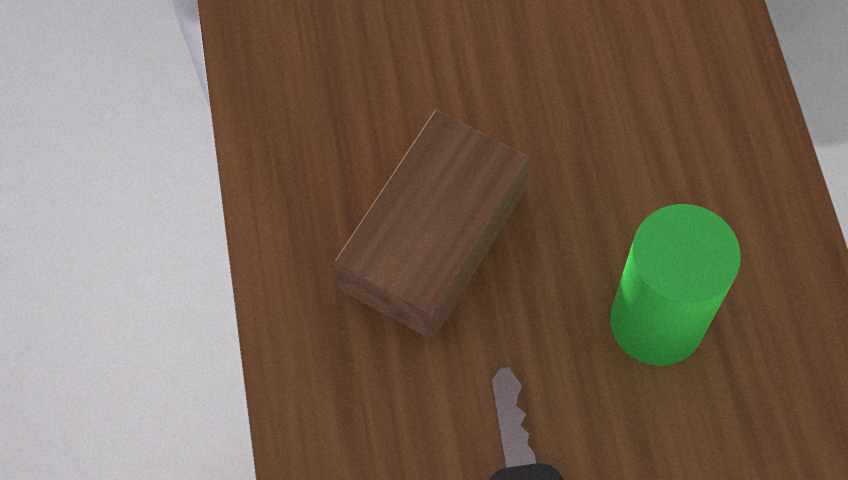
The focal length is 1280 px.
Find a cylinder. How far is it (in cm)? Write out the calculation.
Location: (673, 283)
Edge pixels: (627, 262), (718, 307)
Size in pixels = √((718 - 627)² + (307 - 262)²) = 102 px
Actual size ≈ 2.6 cm
Depth = focal length · actual size / size in pixels = 1280 · 2.6 / 102 = 32.6 cm
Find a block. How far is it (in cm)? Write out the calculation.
Location: (432, 224)
Edge pixels: (378, 309), (486, 135)
Size in pixels = √((486 - 378)² + (309 - 135)²) = 205 px
Actual size ≈ 5.9 cm
Depth = focal length · actual size / size in pixels = 1280 · 5.9 / 205 = 36.8 cm
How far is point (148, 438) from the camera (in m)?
0.977
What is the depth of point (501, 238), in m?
0.381
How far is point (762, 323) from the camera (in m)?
0.369
